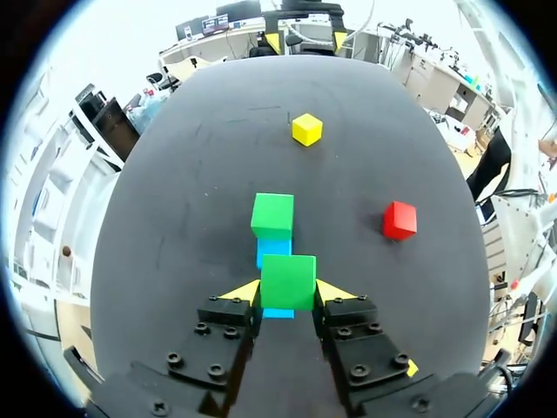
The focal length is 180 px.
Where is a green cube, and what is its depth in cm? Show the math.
Position in the image: (287, 277)
Edge pixels: (260, 282), (315, 282)
Span in pixels = 315 - 260 = 55 px
Real span ~ 2.9 cm
Distance from the camera = focal length * real span / span in pixels = 180 * 2.9 / 55 = 9.5 cm
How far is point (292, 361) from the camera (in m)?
0.14
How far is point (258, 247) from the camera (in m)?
0.16
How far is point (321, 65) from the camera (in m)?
0.39
